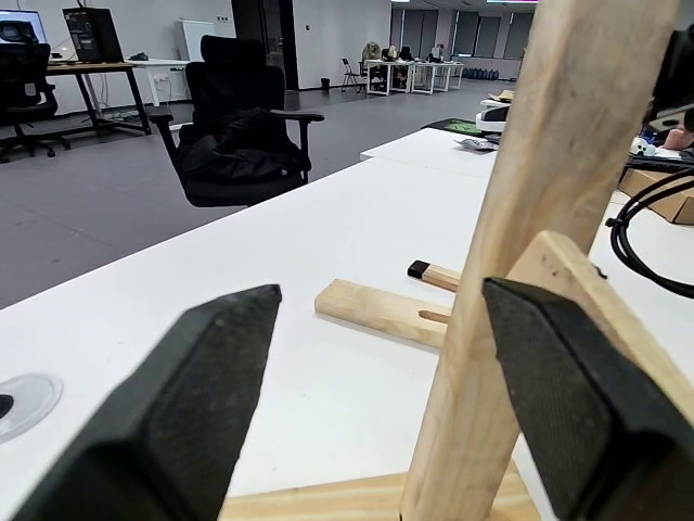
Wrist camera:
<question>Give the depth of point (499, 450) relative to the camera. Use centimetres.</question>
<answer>12.8 cm</answer>
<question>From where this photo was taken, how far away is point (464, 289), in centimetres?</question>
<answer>11.3 cm</answer>
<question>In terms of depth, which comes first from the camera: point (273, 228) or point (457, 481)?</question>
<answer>Point (457, 481)</answer>
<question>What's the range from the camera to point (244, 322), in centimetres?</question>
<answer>7.7 cm</answer>
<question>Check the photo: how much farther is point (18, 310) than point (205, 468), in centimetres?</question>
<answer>23.5 cm</answer>
